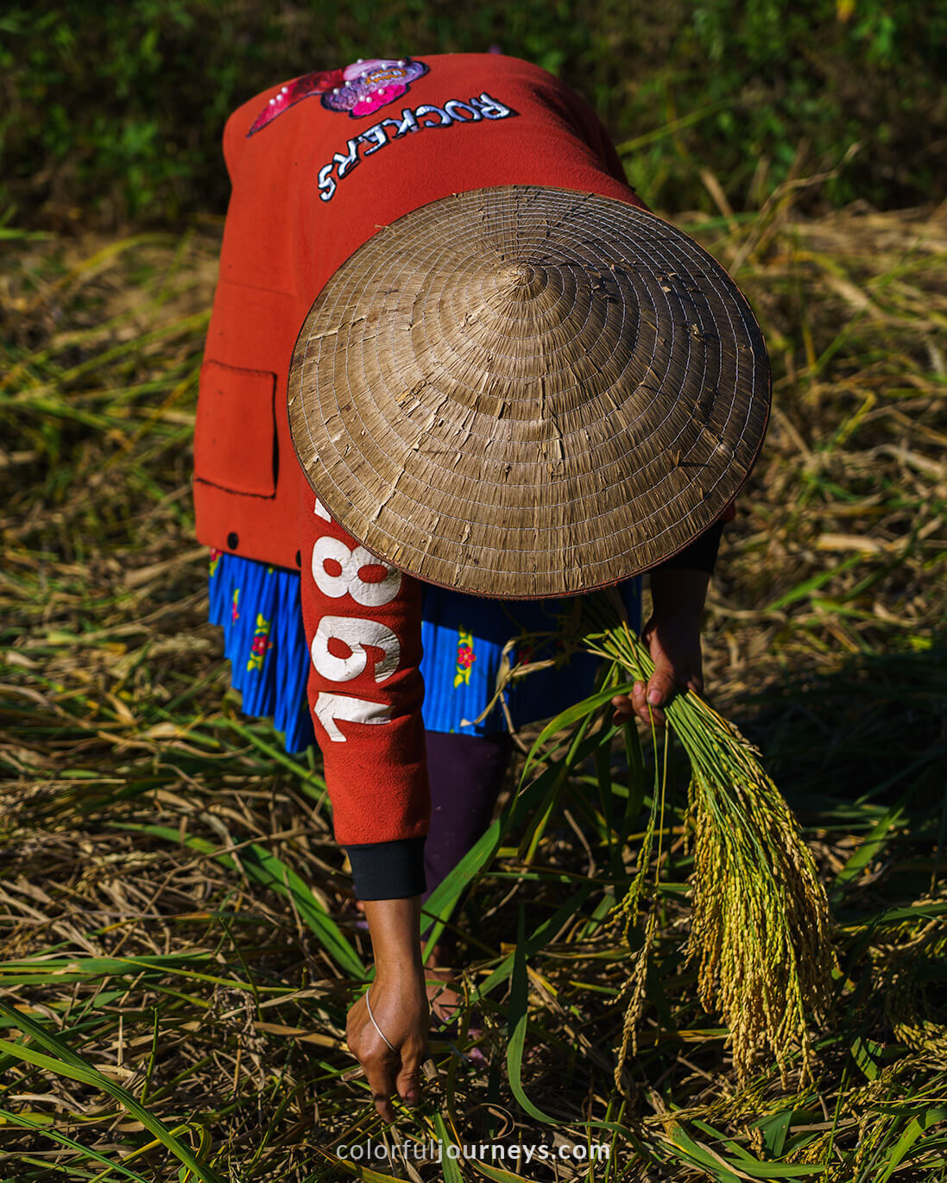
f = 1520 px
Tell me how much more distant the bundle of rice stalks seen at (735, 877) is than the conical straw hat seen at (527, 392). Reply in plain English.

Around 0.22 m, I think.

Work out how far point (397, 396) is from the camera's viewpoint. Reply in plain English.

1.30 m from the camera.

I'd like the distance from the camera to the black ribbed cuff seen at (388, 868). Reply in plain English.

1.42 m, roughly.

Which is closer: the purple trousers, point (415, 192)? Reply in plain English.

Looks like point (415, 192).

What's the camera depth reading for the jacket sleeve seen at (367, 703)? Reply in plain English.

The depth is 1.39 m.

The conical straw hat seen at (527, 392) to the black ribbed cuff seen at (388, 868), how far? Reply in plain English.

My estimate is 0.46 m.

